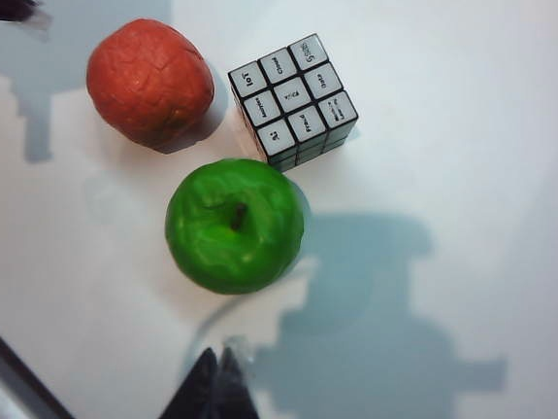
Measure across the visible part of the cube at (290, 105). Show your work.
Real size ~ 5.8 cm
Edge pixels: (247, 127), (339, 81)
Size in pixels = sqrt((339 - 247)**2 + (127 - 81)**2) = 103 px
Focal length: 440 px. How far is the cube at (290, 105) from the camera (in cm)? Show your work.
Depth = focal length * real size / size in pixels = 440 * 5.8 / 103 = 24.8 cm
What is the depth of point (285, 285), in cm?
29.3
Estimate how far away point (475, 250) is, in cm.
29.3
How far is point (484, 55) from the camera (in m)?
0.311
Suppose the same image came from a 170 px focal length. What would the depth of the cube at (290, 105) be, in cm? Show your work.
Depth = focal length * real size / size in pixels = 170 * 5.8 / 103 = 9.6 cm
